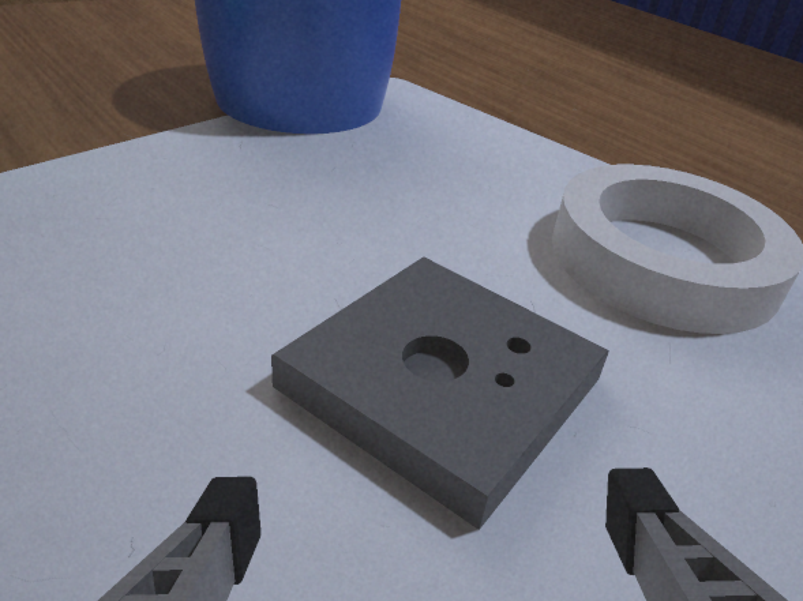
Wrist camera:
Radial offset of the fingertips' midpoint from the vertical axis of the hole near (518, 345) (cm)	10 centimeters
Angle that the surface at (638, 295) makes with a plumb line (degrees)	0 degrees
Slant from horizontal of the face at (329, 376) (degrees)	0 degrees
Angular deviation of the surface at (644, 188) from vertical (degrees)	0 degrees
